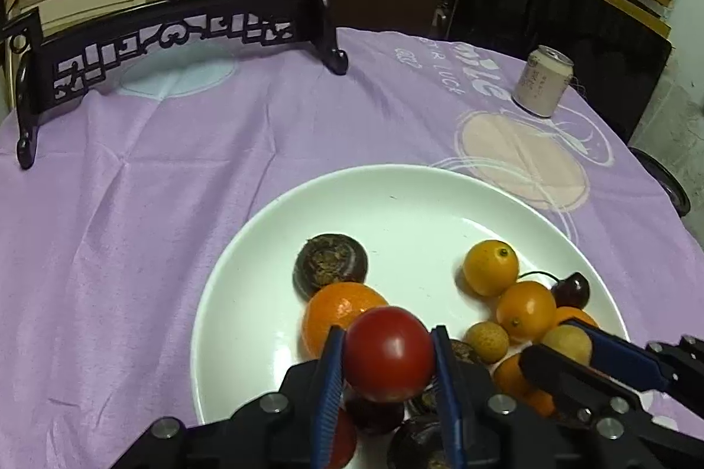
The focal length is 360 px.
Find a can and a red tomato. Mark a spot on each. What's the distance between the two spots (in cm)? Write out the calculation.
Can: at (542, 81), depth: about 40.8 cm
Red tomato: at (389, 352), depth: about 10.3 cm
Offset across the image: about 31.6 cm
Depth offset = 40.8 - 10.3 = 30.5 cm
Straight-line distance = sqrt(offset across the image^2 + depth offset^2) = sqrt(31.6^2 + 30.5^2) = 43.9 cm
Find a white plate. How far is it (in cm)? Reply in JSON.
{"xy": [387, 199], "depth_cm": 24.4}
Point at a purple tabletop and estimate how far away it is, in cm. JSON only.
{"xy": [90, 234], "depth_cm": 18.4}
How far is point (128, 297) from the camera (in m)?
0.17
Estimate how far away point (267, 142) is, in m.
0.28
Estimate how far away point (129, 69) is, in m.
0.30
